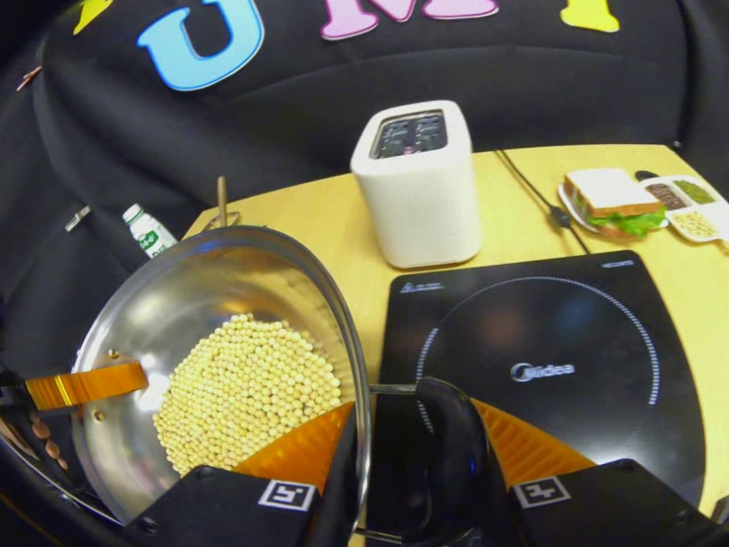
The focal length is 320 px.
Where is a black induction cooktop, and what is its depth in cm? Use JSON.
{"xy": [566, 339], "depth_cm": 24.6}
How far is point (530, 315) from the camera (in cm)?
27.2
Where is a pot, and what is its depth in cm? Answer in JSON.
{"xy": [171, 319], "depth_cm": 21.3}
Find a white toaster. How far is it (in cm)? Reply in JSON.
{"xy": [418, 186], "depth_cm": 31.4}
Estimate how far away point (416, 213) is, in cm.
34.3
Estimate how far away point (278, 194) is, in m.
0.68
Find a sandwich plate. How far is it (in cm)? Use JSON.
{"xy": [610, 200], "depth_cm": 35.7}
